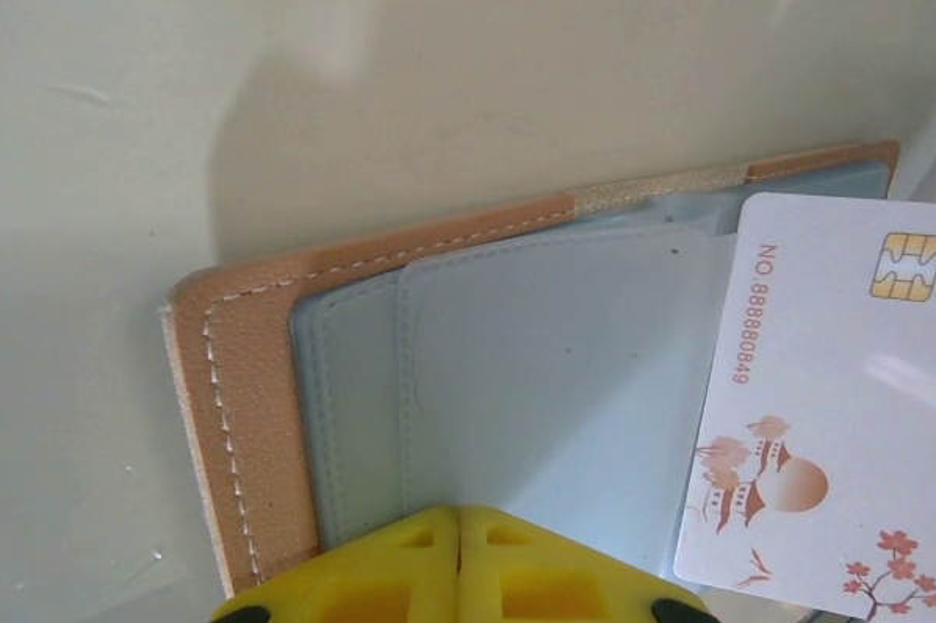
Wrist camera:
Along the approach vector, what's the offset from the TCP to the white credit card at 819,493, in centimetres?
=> Looks like 1.7 centimetres.
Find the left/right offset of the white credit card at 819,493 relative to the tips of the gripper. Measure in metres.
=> 0.066 metres to the right, approximately.
